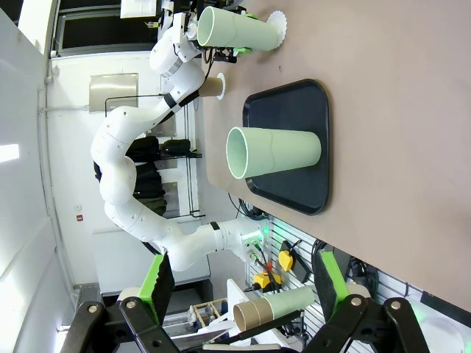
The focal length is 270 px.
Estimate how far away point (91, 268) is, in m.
4.005
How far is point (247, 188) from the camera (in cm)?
79.2
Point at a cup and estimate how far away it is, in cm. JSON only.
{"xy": [257, 151], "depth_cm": 40.9}
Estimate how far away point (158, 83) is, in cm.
387.3
